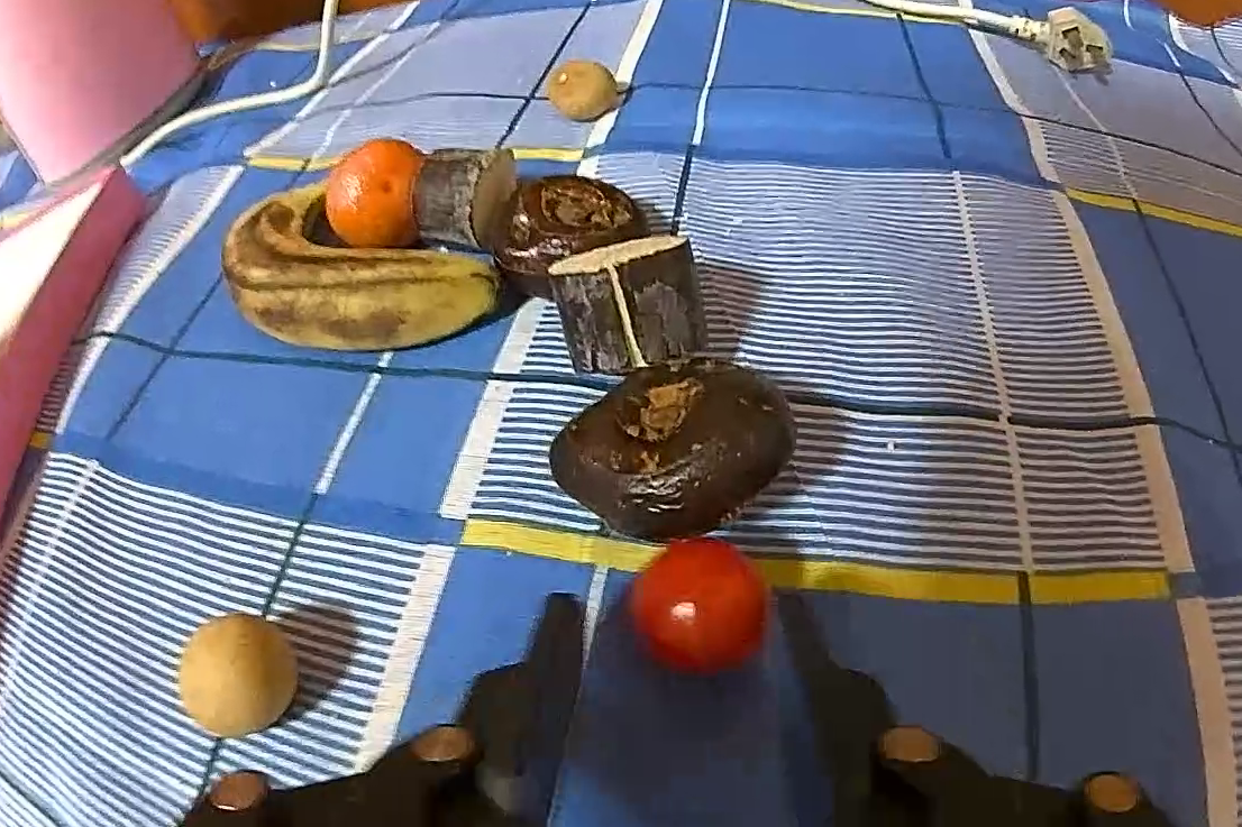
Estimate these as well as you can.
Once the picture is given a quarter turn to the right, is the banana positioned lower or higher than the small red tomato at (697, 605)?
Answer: higher
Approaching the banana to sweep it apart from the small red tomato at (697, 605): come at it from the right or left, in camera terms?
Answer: right
